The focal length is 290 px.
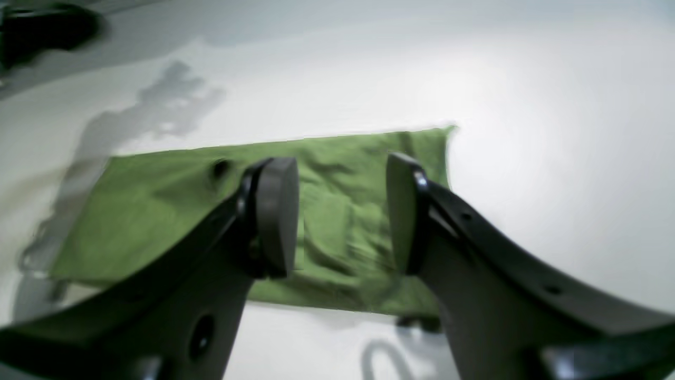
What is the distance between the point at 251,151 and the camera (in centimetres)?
35.3

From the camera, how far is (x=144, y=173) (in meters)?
0.357
